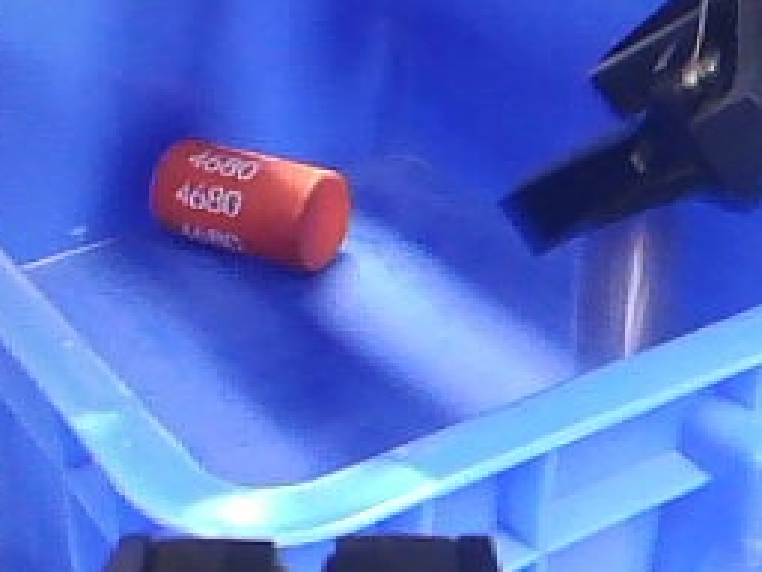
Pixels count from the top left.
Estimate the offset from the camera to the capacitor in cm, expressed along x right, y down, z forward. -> (-0.9, -0.4, 63.1)
